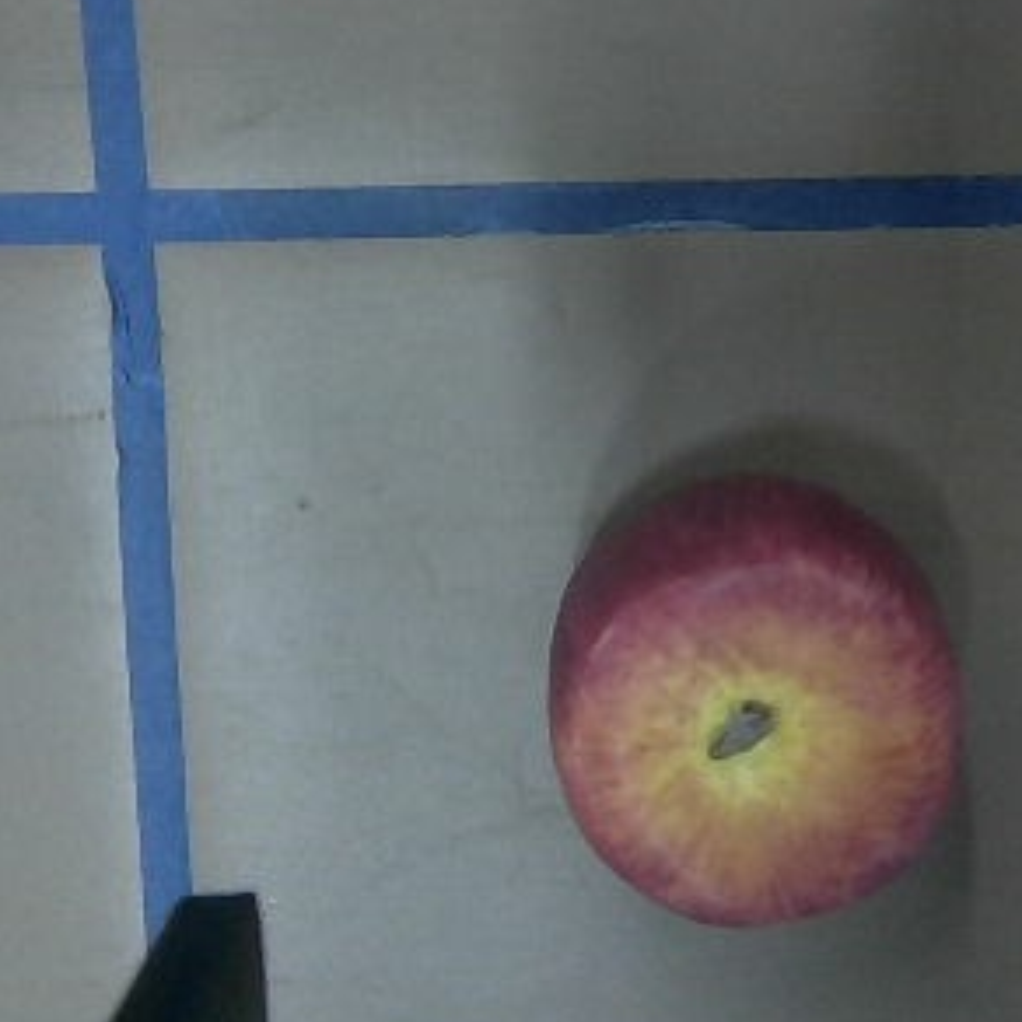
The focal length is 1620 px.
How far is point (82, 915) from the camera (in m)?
0.27
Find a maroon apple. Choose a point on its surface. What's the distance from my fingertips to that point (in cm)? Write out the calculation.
Where the fingertips would meet: pixel (747, 924), depth ≈ 16.0 cm
Maroon apple: pixel (757, 694), depth ≈ 25.2 cm
Ahead = object depth − fingertip depth = 25.2 − 16.0 = 9.2 cm
Right of the fingertips ≈ 0.9 cm
Down from the fingertips ≈ -0.3 cm
Distance = √(ahead² + right² + down²) = √(9.2² + 0.9² + (-0.3)²) = 9.2 cm
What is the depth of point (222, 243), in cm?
25.8
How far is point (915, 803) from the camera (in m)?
0.26
